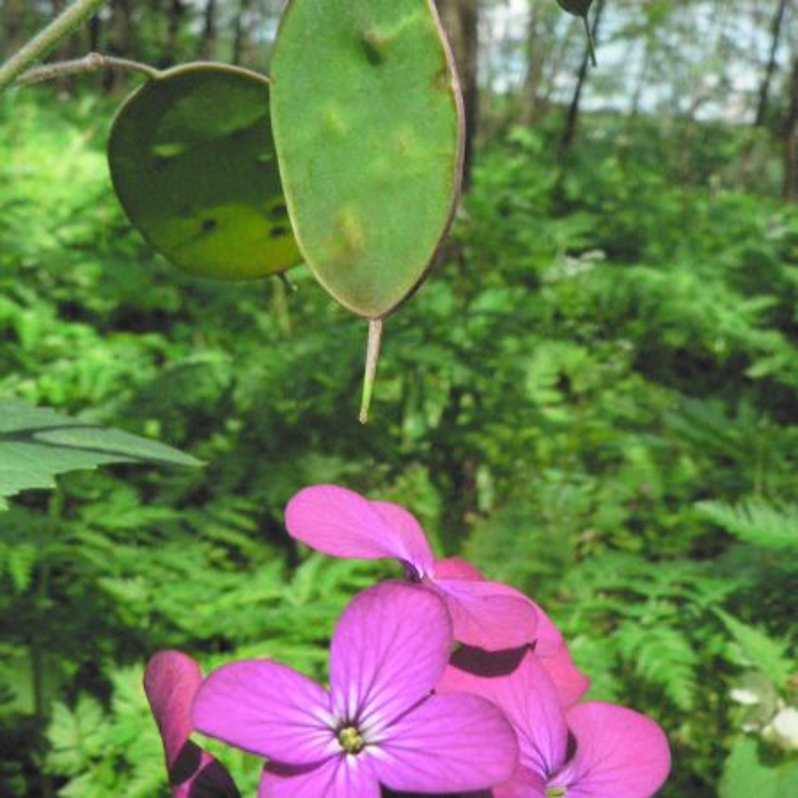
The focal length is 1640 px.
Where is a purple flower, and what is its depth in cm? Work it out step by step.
Pixel: (412, 548)
Opposite edges: (298, 493), (534, 639)
Size in pixels = √((534 − 298)² + (639 − 493)²) = 278 px
True size ≈ 2.5 cm
Depth = focal length × true size ÷ size in pixels = 1640 × 2.5 ÷ 278 = 14.7 cm
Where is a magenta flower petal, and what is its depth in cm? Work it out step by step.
Pixel: (387, 651)
Opposite edges: (350, 720), (424, 587)
Size in pixels = √((424 − 350)² + (720 − 587)²) = 152 px
True size ≈ 1.3 cm
Depth = focal length × true size ÷ size in pixels = 1640 × 1.3 ÷ 152 = 14.0 cm
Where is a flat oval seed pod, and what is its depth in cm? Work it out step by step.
Pixel: (204, 172)
Opposite edges: (164, 73), (247, 277)
Size in pixels = √((247 − 164)² + (277 − 73)²) = 220 px
True size ≈ 2.4 cm
Depth = focal length × true size ÷ size in pixels = 1640 × 2.4 ÷ 220 = 17.9 cm
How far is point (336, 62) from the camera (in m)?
0.15
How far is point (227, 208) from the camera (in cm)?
17.9
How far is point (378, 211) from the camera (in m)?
0.14
